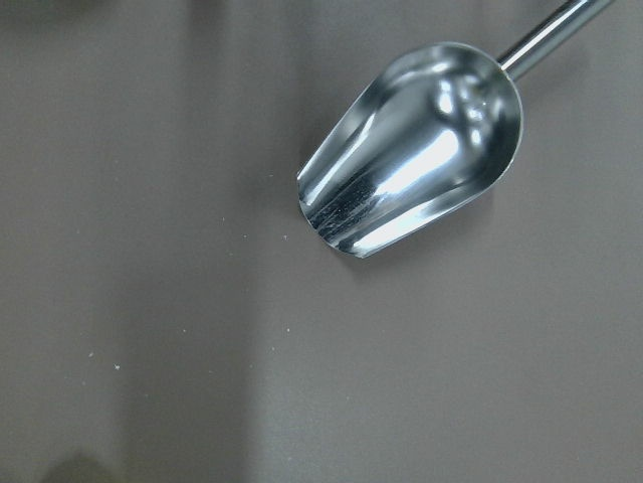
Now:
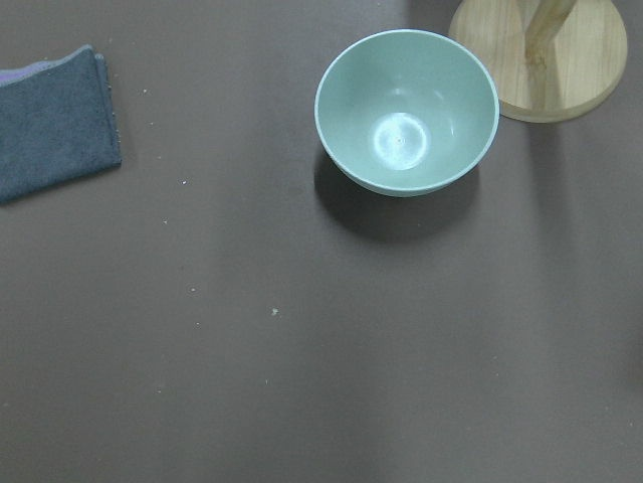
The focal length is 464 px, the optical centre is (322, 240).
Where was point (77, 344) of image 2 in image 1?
out of view
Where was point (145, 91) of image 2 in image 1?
out of view
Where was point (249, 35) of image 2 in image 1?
out of view
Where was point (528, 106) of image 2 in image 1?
out of view
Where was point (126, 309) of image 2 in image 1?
out of view
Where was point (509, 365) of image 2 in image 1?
[130, 170]
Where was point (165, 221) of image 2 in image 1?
out of view
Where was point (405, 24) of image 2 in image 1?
out of view
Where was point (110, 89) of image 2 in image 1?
out of view
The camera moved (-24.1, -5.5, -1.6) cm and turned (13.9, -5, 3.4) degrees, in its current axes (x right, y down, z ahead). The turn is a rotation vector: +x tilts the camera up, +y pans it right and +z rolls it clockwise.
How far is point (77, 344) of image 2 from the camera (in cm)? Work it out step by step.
Match in image 1: out of view, so can't triangulate
Estimated depth ≈ 37.3 cm
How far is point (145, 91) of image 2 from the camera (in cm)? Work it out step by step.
Match in image 1: out of view, so can't triangulate
Estimated depth ≈ 42.8 cm
